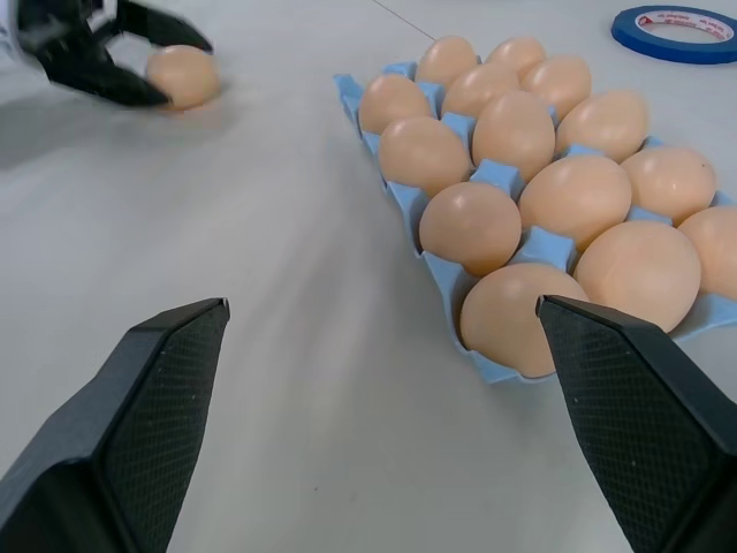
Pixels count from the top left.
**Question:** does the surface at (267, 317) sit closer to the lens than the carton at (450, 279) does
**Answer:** no

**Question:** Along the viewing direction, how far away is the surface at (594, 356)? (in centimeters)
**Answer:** Roughly 8.1 centimeters.

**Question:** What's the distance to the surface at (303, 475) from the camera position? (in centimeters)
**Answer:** I'd estimate 15.3 centimeters.

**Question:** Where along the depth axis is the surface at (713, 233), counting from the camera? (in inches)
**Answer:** 7.0 inches, roughly.

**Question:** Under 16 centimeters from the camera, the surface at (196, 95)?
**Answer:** no

